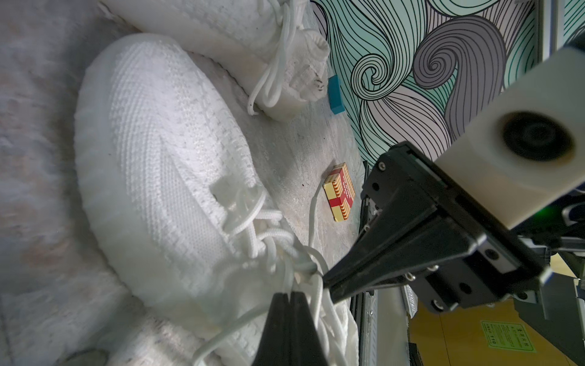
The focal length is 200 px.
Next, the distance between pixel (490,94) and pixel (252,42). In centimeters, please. 66.9 centimeters.
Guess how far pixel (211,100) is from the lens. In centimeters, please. 12.1 centimeters.
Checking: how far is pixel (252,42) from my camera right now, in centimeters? 14.5 centimeters.
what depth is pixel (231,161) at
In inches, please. 4.8 inches.
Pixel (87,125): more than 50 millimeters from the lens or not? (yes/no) Yes.
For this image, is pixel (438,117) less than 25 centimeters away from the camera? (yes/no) No.
